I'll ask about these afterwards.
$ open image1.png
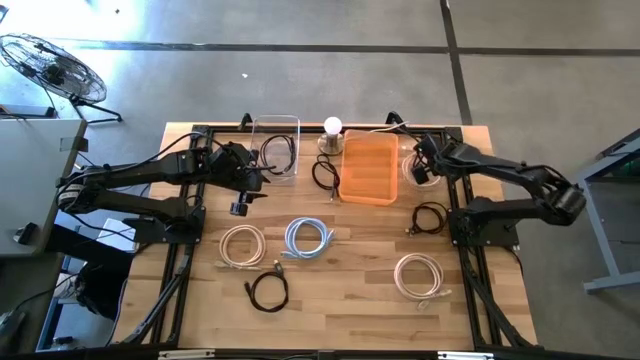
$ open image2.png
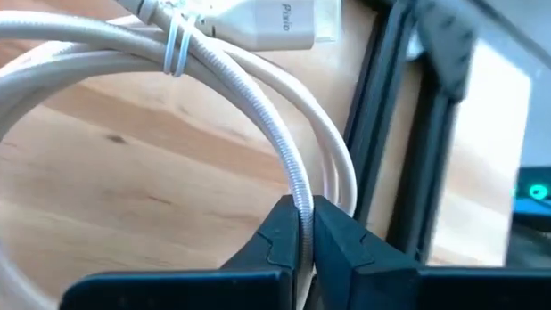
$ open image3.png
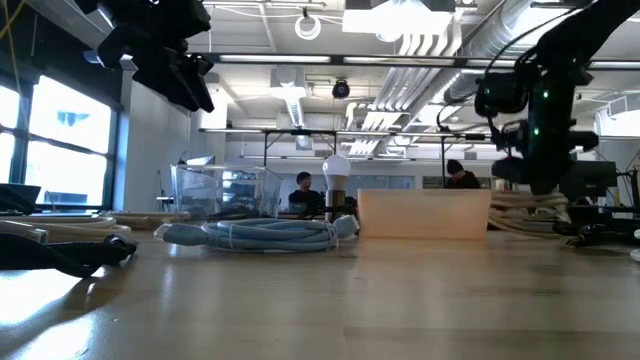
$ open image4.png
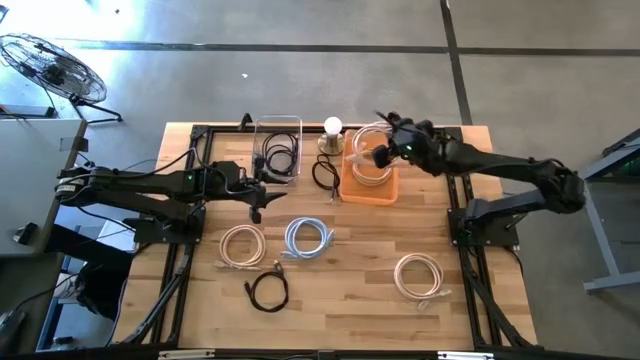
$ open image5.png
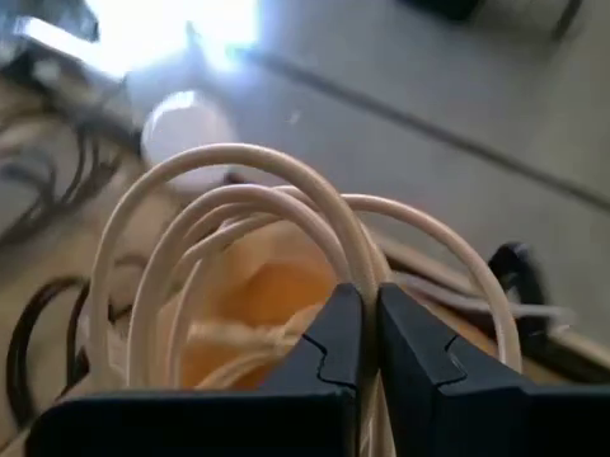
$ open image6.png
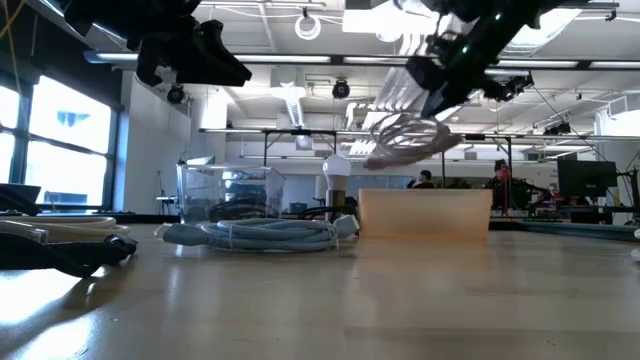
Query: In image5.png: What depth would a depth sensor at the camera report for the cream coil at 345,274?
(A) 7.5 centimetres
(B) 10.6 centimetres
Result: B
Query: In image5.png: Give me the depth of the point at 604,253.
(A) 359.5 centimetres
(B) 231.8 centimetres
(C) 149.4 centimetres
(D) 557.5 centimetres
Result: C
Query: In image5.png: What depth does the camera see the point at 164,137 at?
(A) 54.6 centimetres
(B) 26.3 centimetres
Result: B
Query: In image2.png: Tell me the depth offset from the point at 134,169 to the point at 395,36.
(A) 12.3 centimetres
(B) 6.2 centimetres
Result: B
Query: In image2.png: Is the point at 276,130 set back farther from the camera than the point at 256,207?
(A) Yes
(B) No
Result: B
